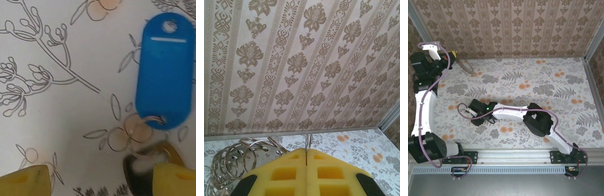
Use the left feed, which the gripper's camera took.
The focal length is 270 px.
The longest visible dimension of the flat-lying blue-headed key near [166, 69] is five centimetres.
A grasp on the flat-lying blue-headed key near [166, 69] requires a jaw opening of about two centimetres.
